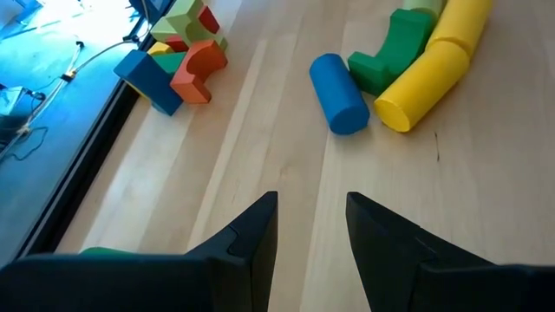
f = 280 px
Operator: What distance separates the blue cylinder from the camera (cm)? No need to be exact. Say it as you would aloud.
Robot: Nineteen centimetres
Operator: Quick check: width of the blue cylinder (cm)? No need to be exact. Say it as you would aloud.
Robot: Three centimetres
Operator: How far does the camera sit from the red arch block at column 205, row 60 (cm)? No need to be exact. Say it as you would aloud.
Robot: Twenty-nine centimetres
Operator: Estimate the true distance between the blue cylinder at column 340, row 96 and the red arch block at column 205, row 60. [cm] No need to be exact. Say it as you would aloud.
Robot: Seventeen centimetres
